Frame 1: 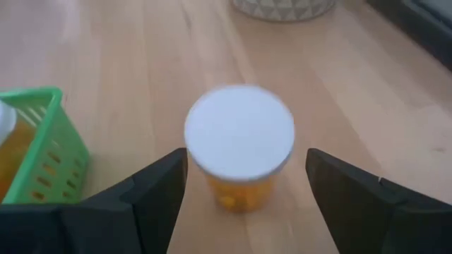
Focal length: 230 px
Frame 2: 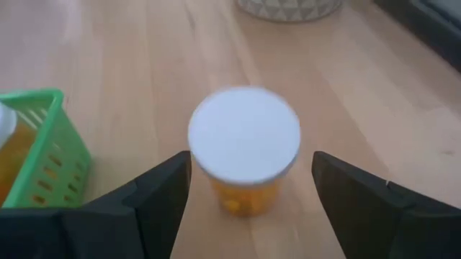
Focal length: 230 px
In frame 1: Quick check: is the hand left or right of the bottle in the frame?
right

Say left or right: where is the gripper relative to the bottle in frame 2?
right

